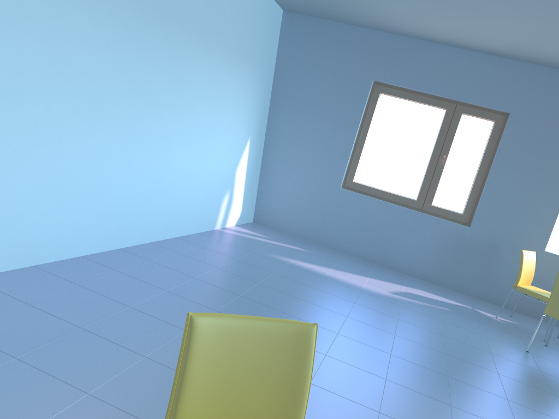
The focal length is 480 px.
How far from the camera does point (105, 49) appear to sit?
285cm

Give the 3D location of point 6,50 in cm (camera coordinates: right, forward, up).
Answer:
(-128, 227, 74)

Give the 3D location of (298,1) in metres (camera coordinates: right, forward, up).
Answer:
(0.20, 5.09, 2.19)

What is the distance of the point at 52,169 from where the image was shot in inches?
108

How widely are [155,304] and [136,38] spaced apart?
5.54ft

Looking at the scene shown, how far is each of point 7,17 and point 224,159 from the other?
2.67 m

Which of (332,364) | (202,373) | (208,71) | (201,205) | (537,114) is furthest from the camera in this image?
(537,114)

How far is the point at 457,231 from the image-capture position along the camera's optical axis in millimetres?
5257

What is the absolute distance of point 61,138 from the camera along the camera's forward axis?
2742 mm

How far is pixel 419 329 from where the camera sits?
367cm

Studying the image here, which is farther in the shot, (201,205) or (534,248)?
(534,248)

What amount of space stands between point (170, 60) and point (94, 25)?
2.78 ft

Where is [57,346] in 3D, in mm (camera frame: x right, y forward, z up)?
(-959, 2091, -591)

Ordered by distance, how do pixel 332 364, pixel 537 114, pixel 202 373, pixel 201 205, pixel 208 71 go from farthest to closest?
1. pixel 537 114
2. pixel 201 205
3. pixel 208 71
4. pixel 332 364
5. pixel 202 373

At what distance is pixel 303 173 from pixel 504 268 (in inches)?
95.5

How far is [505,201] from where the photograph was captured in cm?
510

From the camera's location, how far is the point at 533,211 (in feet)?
16.5

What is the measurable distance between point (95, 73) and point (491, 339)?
355 cm

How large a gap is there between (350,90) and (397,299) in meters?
2.45

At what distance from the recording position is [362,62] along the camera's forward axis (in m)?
5.42

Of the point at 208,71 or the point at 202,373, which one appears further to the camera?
the point at 208,71

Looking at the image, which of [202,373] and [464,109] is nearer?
[202,373]

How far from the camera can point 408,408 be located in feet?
7.94
